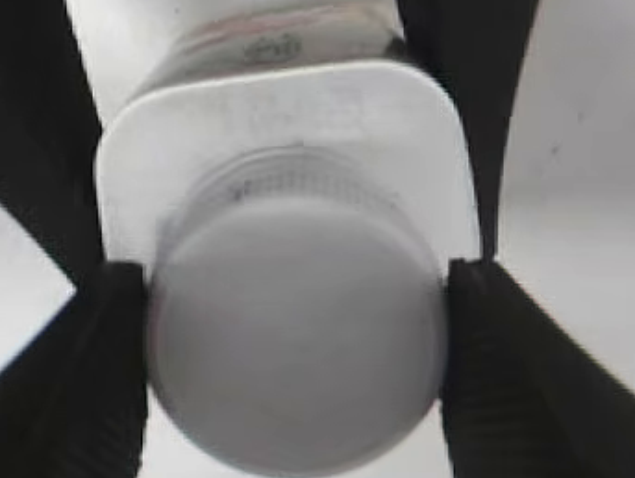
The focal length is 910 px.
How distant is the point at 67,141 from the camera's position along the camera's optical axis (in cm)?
13.2

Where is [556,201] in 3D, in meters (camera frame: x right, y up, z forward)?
(0.061, 0.010, 0.232)

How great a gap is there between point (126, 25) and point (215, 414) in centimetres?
12.9

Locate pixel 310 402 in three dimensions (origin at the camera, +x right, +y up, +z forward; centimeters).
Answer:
(-0.1, -2.0, 11.3)

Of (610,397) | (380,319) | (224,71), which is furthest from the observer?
(224,71)

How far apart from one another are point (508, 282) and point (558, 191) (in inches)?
5.04

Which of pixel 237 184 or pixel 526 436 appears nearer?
pixel 526 436

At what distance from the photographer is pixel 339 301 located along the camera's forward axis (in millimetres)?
108

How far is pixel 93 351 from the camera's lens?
9.5cm

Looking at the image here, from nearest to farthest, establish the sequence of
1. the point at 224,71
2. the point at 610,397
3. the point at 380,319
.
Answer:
the point at 610,397 → the point at 380,319 → the point at 224,71

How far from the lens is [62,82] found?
13.6 centimetres

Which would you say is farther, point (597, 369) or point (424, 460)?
point (424, 460)

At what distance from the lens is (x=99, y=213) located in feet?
0.445

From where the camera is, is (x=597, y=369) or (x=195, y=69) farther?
(x=195, y=69)

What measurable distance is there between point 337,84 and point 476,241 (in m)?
0.032

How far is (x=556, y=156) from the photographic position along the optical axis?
0.228 meters

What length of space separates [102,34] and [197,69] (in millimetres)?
91

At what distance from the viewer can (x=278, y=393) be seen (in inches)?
4.44

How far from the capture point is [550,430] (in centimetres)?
8.2

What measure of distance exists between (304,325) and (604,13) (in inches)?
5.66

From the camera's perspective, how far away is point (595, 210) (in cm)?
23.3

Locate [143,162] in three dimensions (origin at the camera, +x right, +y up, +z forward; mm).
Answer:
(-25, 11, 129)

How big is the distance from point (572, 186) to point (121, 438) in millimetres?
156
